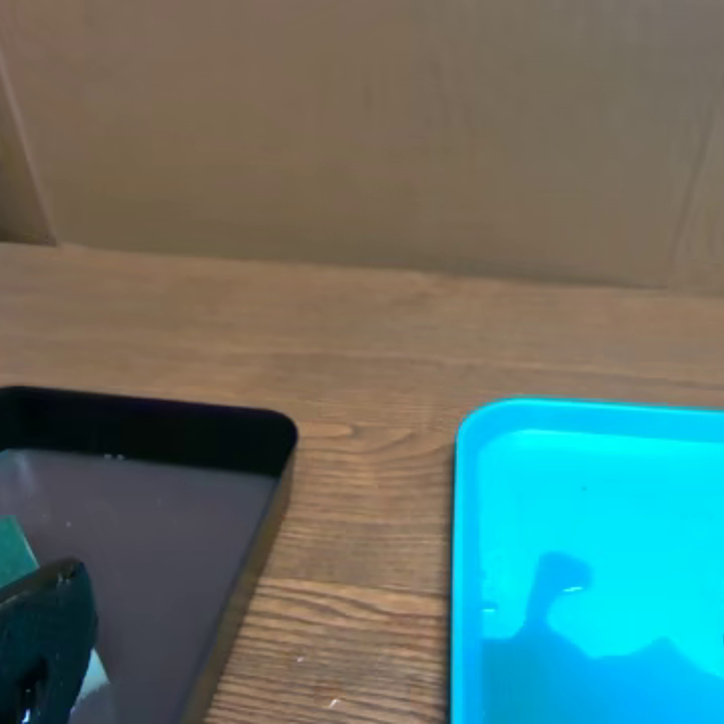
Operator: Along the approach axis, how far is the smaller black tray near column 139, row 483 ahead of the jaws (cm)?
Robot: Around 21.5 cm forward.
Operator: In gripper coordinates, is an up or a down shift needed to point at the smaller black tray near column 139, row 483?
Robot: You'd move down.
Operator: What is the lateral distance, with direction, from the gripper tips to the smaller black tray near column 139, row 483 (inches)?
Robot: 5.7 in left or so.
